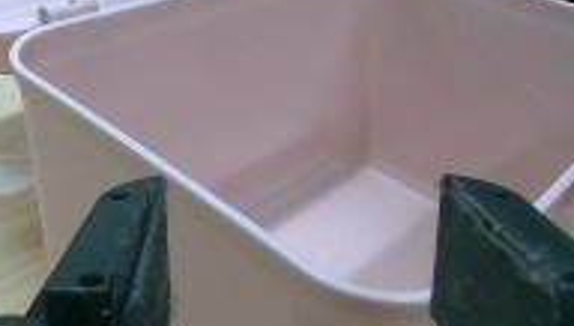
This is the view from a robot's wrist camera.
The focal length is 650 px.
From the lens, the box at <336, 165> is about 39.3 cm away.
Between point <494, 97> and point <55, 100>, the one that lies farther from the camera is point <494, 97>.
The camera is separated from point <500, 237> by 8.5 cm.
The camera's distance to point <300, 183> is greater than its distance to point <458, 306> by 27.9 cm.
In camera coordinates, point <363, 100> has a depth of 38.1 cm.
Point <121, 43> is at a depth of 23.4 cm.
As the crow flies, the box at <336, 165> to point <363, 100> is 4.3 cm.
